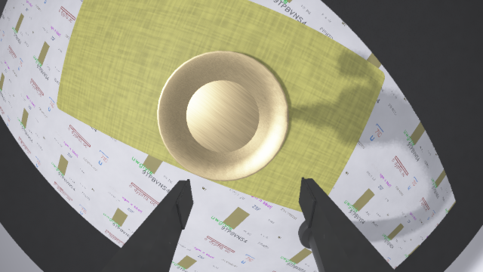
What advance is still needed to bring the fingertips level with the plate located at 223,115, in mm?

Around 232 millimetres

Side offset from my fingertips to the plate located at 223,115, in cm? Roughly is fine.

Left: 3 centimetres

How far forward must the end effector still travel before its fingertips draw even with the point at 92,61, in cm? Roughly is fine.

Around 24 centimetres

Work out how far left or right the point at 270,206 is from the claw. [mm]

Right: 51 millimetres

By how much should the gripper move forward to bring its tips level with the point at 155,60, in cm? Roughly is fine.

Around 24 centimetres

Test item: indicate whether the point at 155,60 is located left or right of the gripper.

Left

